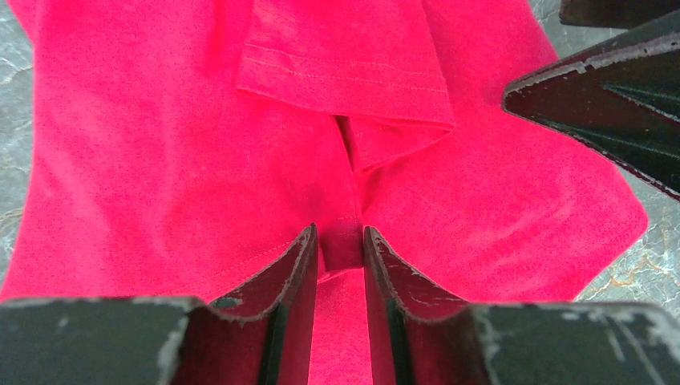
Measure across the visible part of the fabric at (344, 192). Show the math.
Real size: about 28.9 cm
Opposite edges: (29, 192), (631, 192)
Size in the image = 631 - 29 = 602 px
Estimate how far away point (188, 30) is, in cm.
13.9
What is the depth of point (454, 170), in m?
0.173
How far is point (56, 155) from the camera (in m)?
0.147
